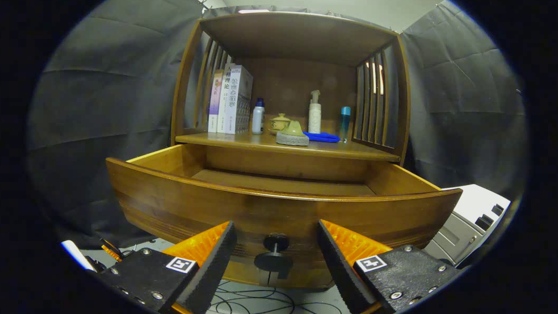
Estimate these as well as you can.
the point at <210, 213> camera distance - 14.4 cm
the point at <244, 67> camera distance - 61.8 cm
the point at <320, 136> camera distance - 51.3 cm
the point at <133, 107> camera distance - 62.0 cm
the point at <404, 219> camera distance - 14.0 cm
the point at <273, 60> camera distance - 60.7 cm
